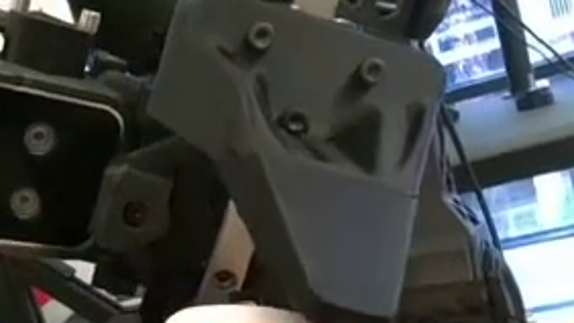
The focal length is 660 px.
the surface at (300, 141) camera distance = 5.2 inches.
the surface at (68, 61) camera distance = 6.8 inches.
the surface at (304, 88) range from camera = 5.4 inches.
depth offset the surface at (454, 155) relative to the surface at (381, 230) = 16.3 inches.
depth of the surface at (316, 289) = 3.6 inches.
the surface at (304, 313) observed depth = 3.5 inches.
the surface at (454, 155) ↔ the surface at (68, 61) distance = 15.6 inches.
